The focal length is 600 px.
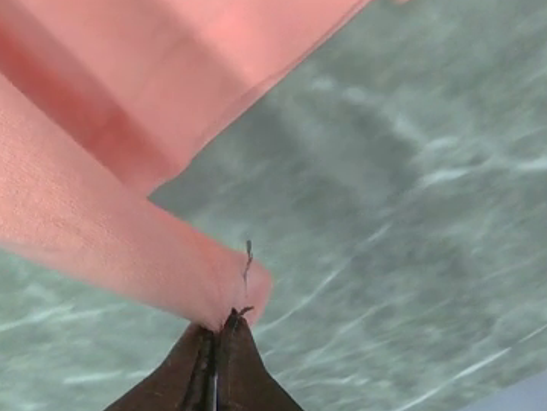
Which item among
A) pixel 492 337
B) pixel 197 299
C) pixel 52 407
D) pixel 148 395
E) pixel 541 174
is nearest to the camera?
pixel 148 395

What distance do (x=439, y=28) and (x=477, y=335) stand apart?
175 millimetres

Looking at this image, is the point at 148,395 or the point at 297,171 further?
the point at 297,171

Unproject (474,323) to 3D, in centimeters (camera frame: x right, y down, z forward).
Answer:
(10.0, 5.9, 30.0)

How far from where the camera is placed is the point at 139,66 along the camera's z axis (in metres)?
0.18

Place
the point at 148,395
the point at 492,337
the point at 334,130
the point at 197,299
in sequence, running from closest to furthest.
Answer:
the point at 148,395
the point at 197,299
the point at 334,130
the point at 492,337

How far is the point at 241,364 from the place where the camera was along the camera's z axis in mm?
107

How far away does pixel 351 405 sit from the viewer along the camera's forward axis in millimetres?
326

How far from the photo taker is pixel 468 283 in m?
0.28

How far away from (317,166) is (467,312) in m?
0.13

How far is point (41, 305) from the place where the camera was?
9.09 inches

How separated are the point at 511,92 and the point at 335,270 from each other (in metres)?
0.10

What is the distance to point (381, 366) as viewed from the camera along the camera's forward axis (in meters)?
0.31

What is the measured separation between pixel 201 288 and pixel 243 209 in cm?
8.0

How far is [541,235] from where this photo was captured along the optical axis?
0.27 metres

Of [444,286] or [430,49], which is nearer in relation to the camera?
[430,49]

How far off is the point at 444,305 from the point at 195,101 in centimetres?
16.2

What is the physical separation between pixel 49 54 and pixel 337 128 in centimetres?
9.5

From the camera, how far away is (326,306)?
10.51 inches

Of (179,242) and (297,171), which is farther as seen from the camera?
(297,171)

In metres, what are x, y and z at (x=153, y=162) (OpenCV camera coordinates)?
(-0.040, -0.014, 0.198)

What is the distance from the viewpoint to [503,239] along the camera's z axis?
26.3 centimetres

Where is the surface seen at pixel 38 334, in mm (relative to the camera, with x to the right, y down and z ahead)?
(-98, 53, 241)
